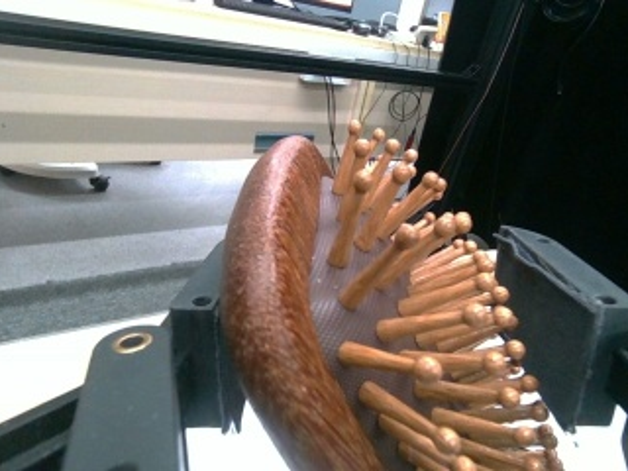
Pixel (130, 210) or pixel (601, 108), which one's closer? Pixel (601, 108) sits closer.
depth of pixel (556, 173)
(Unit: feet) Estimated at 4.2 feet.
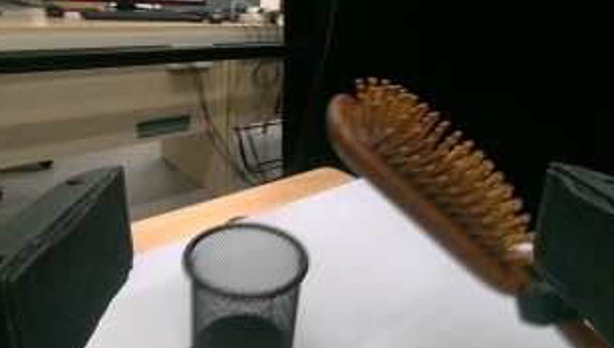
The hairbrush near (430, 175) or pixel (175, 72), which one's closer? The hairbrush near (430, 175) sits closer.
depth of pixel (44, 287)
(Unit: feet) Estimated at 0.2 feet.
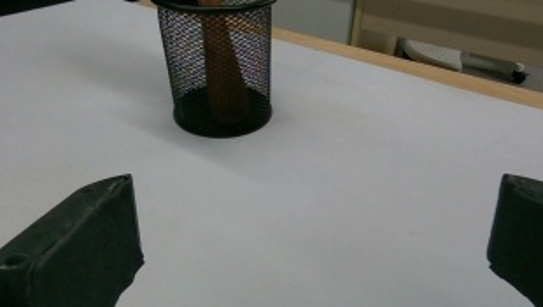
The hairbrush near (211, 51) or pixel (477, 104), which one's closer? The hairbrush near (211, 51) sits closer.
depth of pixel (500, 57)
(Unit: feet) Estimated at 4.2 feet.
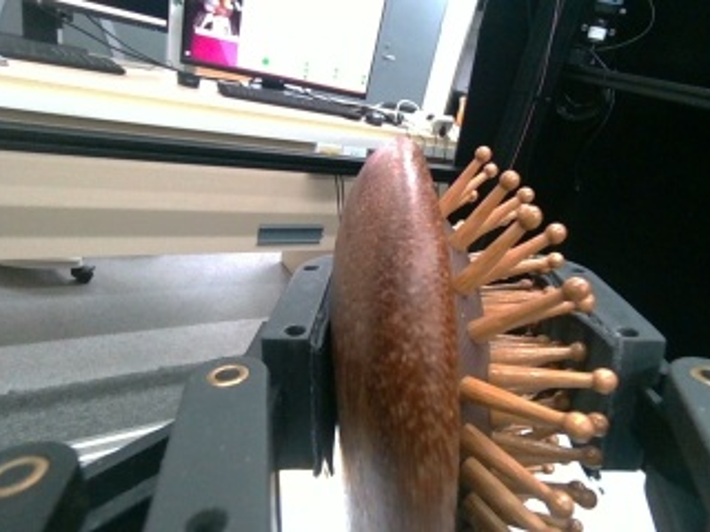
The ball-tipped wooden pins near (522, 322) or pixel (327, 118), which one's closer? The ball-tipped wooden pins near (522, 322) sits closer.
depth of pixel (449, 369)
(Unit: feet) Estimated at 0.2 feet.
